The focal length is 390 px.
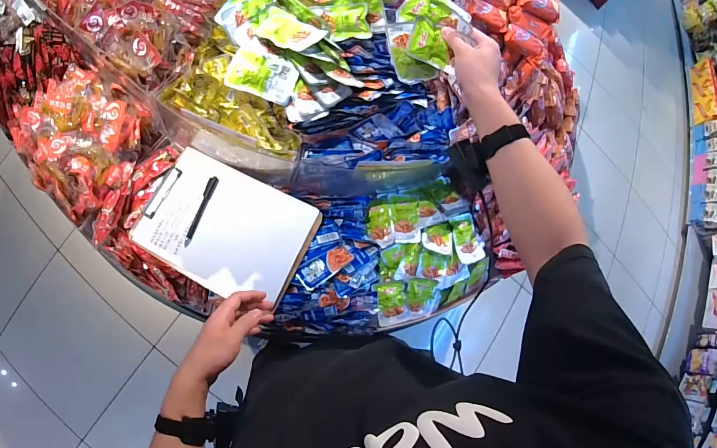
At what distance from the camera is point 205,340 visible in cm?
42.0

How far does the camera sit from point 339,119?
59.8cm

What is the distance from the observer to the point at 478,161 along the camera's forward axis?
18.62 inches

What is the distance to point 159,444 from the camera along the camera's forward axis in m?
0.35

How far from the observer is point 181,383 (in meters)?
0.39

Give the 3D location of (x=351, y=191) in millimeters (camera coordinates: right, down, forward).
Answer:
(-14, -68, 798)

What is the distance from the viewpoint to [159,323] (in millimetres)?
1358

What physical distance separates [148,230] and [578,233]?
682 mm

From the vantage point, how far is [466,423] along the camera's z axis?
0.27 meters

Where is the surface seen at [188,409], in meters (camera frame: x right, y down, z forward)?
(-0.193, 0.224, 0.382)

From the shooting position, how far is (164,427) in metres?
0.36

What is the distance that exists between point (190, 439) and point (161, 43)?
625 millimetres

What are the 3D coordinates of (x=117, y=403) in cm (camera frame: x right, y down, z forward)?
(-96.7, 77.4, 123.8)

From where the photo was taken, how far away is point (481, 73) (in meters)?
0.46

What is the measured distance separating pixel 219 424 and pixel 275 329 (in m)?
0.28
